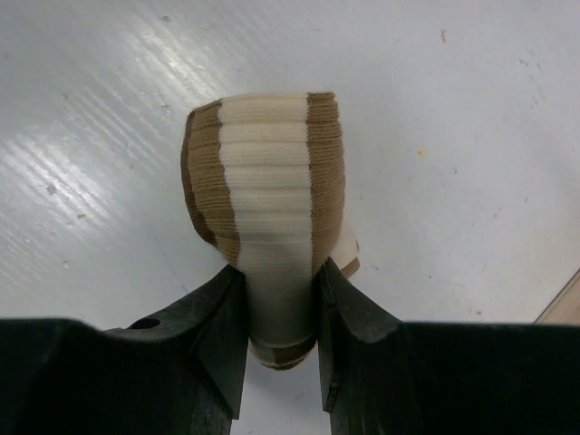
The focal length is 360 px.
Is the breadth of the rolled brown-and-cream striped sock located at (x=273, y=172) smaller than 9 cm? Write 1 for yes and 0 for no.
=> 1
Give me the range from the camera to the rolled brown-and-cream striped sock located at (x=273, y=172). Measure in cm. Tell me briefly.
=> The rolled brown-and-cream striped sock located at (x=273, y=172) appears at a camera distance of 9.9 cm.
